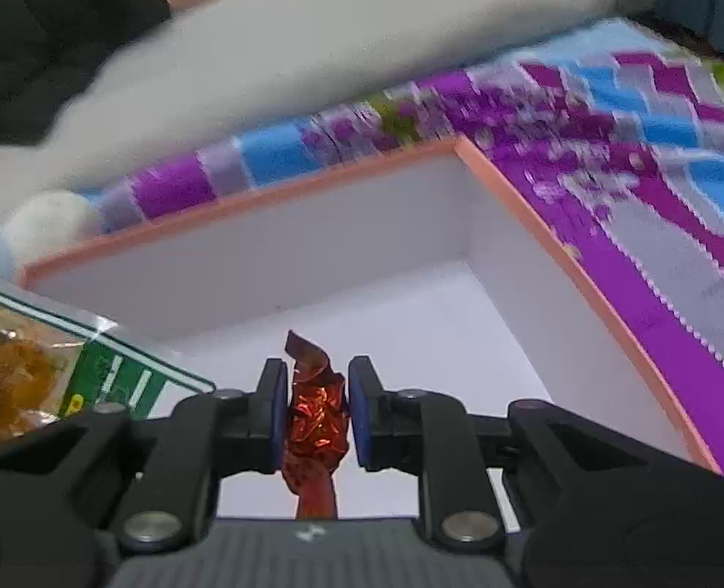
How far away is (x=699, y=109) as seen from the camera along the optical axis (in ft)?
1.725

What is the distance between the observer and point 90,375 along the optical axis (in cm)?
17.0

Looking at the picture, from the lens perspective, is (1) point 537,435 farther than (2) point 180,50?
No

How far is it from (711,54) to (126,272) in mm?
2372

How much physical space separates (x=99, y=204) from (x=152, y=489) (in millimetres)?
500

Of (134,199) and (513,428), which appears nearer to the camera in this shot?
(513,428)

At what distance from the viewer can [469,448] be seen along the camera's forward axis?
8.0cm

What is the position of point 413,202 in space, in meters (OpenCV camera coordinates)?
(0.039, -0.067, 0.397)

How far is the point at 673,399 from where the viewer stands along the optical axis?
0.212m

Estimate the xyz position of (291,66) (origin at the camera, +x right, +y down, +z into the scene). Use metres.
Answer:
(-0.081, -0.269, 0.600)

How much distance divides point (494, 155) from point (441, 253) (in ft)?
0.522

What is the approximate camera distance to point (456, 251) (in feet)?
1.450

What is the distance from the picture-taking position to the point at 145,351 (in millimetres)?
175

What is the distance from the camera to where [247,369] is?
40.3 cm

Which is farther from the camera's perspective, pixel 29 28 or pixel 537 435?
pixel 29 28

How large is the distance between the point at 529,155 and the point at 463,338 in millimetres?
224

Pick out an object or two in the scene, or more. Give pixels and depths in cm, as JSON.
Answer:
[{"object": "red wrapper", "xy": [316, 421], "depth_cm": 12.8}]

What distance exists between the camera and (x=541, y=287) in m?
0.321
